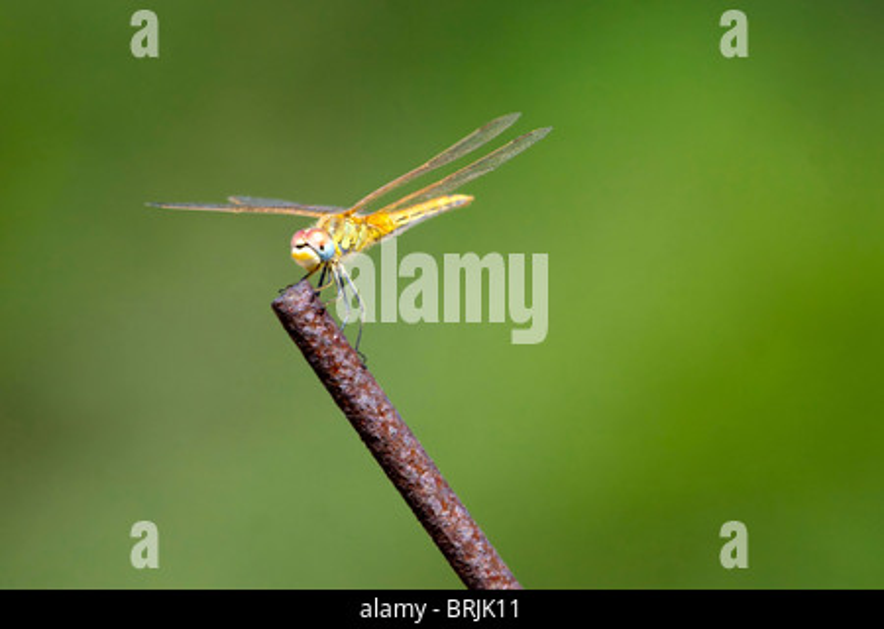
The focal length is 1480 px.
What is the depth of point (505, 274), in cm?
32.5
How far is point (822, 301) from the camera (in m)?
0.324
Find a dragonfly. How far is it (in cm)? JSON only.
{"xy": [384, 219], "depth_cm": 21.9}
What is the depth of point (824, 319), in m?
0.322
